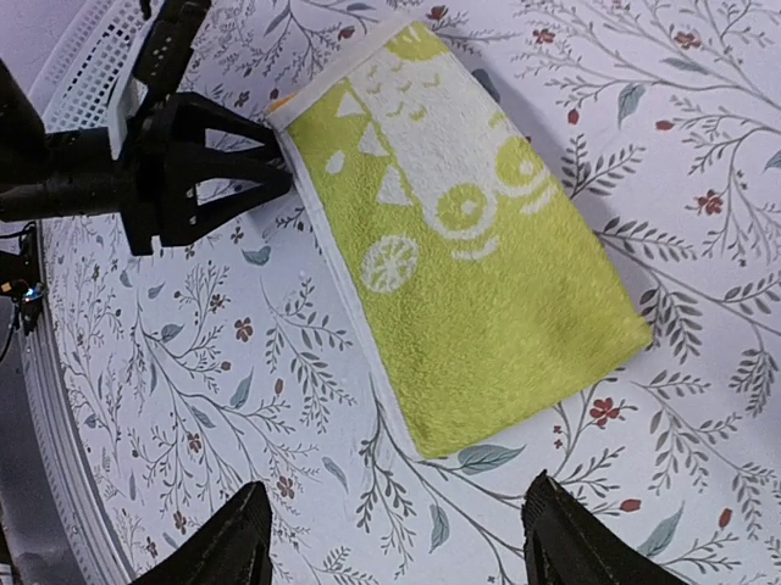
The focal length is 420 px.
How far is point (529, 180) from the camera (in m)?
0.184
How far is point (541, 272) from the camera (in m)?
0.176
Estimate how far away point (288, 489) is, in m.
0.225
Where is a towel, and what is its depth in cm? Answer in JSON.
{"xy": [486, 299], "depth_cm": 18.6}
